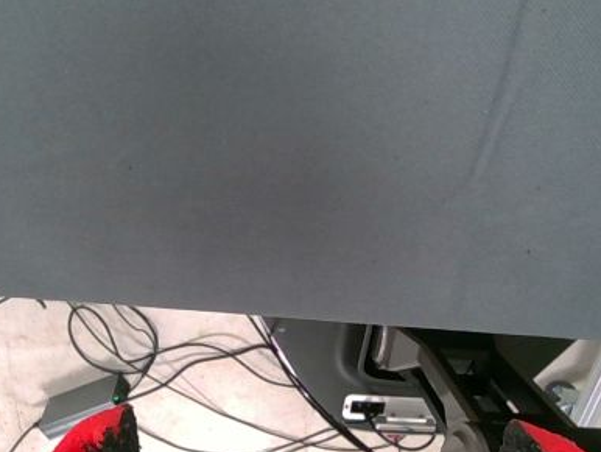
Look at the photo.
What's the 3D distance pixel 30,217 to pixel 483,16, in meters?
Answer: Around 0.176 m.
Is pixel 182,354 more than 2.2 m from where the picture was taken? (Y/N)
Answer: N
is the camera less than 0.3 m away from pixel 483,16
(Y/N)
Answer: Y
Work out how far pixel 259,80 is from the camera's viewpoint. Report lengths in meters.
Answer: The depth is 0.211 m.
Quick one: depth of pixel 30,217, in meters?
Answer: I'd say 0.229 m.
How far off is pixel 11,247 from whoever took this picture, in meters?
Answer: Close to 0.234 m.
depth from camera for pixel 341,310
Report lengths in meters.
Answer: Maybe 0.257 m.
